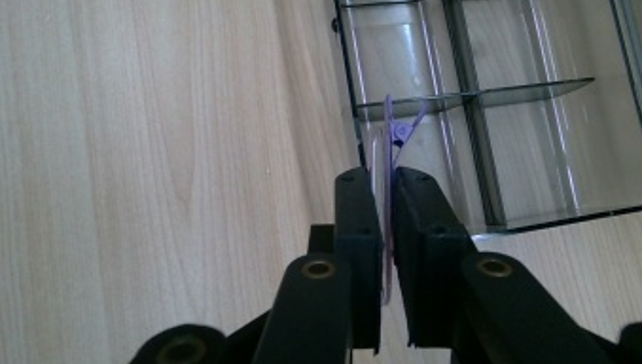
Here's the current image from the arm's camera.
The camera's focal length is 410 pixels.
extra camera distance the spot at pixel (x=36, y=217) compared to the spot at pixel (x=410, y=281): 104mm.
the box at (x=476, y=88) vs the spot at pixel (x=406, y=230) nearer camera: The spot at pixel (x=406, y=230).
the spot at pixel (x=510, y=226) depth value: 200mm.
